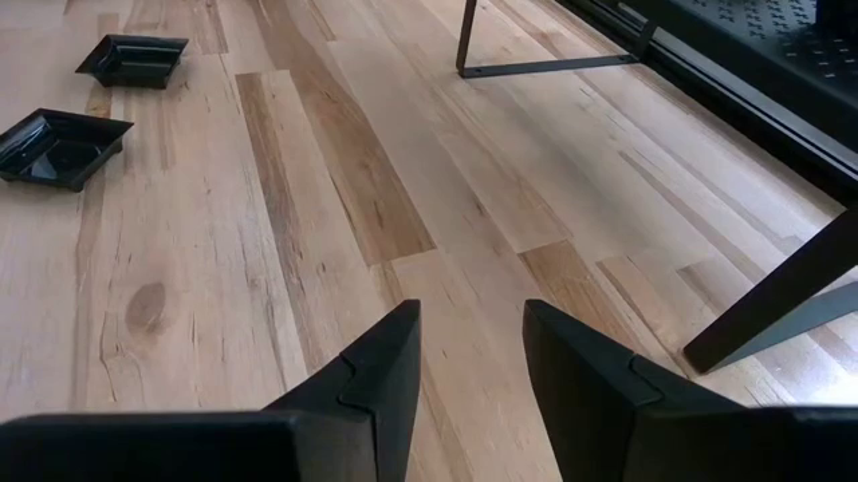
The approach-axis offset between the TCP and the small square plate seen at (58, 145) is 0.182 metres.
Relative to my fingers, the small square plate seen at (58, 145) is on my left.
